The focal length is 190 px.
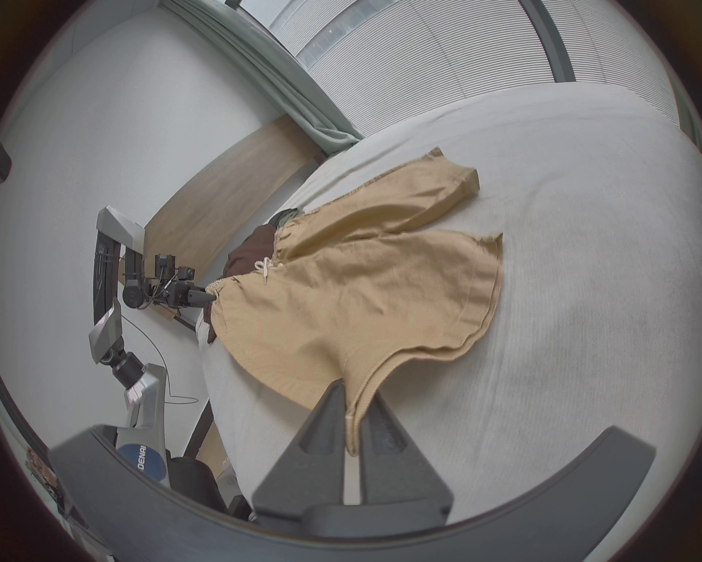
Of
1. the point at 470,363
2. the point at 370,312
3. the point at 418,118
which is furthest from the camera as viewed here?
the point at 418,118

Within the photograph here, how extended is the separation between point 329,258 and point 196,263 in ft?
2.980

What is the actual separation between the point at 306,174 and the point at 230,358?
4.193 ft

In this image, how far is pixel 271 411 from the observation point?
195 mm

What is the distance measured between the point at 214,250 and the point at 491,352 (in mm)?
1120

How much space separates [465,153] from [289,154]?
1221 millimetres

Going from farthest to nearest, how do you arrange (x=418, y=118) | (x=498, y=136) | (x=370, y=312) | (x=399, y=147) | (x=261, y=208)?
(x=261, y=208) → (x=418, y=118) → (x=399, y=147) → (x=498, y=136) → (x=370, y=312)

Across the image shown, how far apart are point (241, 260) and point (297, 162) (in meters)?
0.966

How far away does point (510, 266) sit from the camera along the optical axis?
0.435ft

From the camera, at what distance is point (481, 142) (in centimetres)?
27.4

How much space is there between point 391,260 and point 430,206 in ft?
0.296

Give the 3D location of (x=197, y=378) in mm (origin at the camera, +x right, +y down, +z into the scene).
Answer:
(-901, 572, 859)

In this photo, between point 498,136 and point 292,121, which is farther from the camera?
point 292,121

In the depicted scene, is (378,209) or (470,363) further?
(378,209)

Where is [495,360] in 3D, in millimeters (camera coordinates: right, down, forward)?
(100, 54, 105)

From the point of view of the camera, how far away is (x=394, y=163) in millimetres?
439

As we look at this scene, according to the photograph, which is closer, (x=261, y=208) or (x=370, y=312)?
(x=370, y=312)

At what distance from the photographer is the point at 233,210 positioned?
2.990ft

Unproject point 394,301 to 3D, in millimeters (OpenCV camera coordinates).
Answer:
(44, 20, 184)

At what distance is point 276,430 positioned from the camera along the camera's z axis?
17.3 cm

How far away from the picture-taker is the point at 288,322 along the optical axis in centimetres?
25.1

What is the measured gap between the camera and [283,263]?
1.280ft

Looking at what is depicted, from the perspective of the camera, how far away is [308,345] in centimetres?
20.5
